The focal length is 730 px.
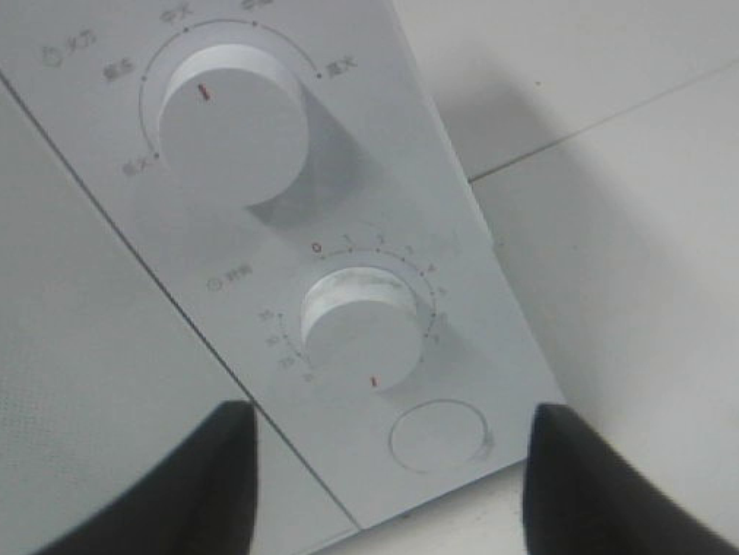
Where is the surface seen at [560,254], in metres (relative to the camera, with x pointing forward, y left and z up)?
(0.378, -0.100, 0.012)

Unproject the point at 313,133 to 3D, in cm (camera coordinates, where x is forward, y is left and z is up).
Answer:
(19.4, 1.5, 3.8)

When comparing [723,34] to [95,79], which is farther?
[723,34]

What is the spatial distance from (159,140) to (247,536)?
102 millimetres

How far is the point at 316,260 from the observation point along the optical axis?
215 mm

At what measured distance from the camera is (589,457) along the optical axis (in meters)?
0.099

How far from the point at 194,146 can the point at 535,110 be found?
38.4cm

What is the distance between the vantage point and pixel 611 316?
1.078ft

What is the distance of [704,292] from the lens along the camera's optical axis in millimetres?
315

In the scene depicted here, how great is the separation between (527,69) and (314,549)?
42.0 centimetres

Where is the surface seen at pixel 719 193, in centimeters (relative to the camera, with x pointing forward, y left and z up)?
(36.1, -17.5, 4.2)

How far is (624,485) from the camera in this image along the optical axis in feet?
0.303

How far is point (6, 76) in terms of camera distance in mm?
182

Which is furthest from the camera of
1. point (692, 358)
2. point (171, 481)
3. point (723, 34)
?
point (723, 34)

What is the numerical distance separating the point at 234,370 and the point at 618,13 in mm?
486

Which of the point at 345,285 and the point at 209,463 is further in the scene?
the point at 345,285

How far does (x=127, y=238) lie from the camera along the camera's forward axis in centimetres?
20.7

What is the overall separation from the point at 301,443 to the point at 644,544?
183 mm

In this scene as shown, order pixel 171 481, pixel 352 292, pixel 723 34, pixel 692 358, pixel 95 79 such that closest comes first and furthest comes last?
pixel 171 481
pixel 95 79
pixel 352 292
pixel 692 358
pixel 723 34

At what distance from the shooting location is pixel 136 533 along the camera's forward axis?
0.078 metres

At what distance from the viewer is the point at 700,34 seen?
0.497 meters

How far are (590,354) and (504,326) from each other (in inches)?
3.85

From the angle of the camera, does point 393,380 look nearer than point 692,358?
Yes
